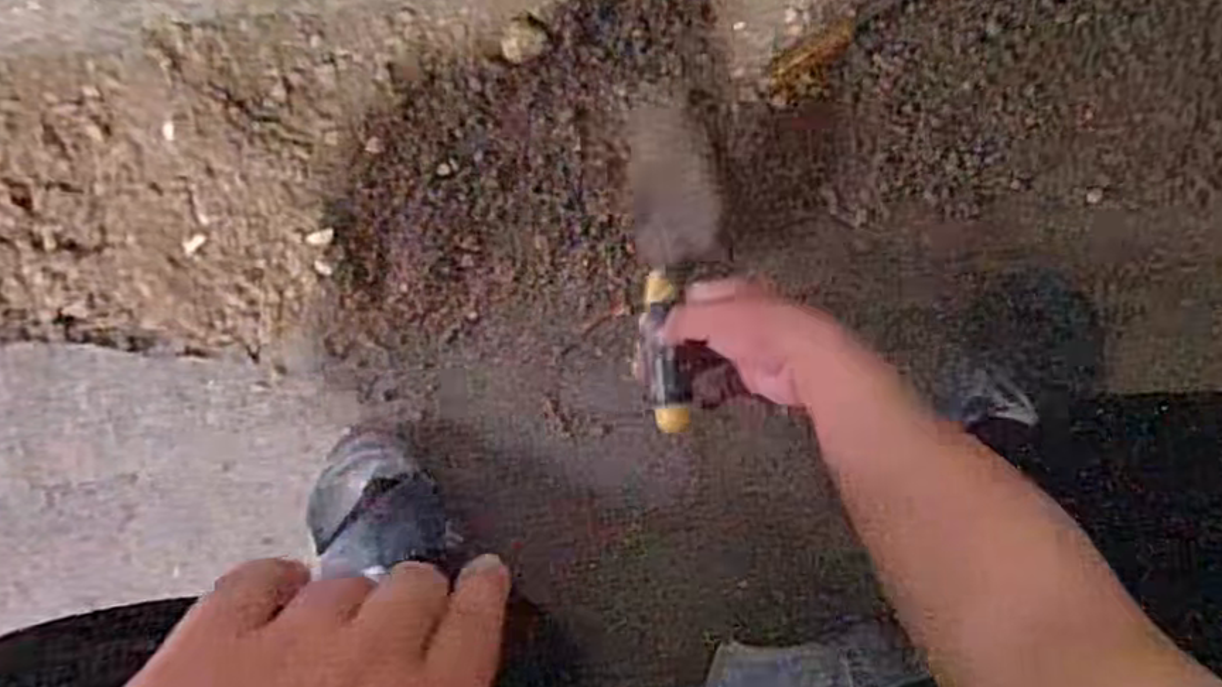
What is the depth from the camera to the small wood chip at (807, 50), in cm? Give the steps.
Edges: (769, 70), (855, 32)
Real size across the line of sight ≈ 8.1 cm
Apparent size = √((855 - 769)² + (70 - 32)²) = 94 px
Focal length ≈ 930 px
Distance = focal length × real size / apparent size = 930 × 8.1 / 94 = 80.1 cm
